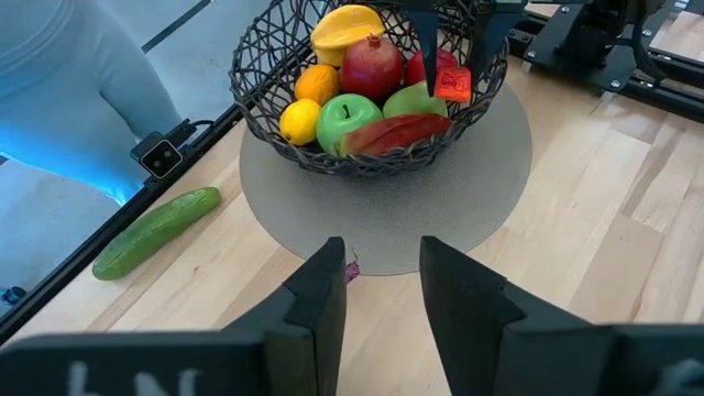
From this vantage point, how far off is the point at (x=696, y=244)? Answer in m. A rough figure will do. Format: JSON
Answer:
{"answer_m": 0.35}
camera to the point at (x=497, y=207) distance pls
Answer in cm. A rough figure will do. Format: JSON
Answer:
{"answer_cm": 40}
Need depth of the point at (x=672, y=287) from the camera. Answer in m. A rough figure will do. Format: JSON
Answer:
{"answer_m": 0.34}
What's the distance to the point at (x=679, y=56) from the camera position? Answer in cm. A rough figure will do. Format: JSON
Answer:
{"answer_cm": 44}
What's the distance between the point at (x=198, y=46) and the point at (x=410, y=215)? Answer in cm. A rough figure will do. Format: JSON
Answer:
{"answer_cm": 197}
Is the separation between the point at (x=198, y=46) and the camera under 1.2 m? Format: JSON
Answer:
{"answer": false}
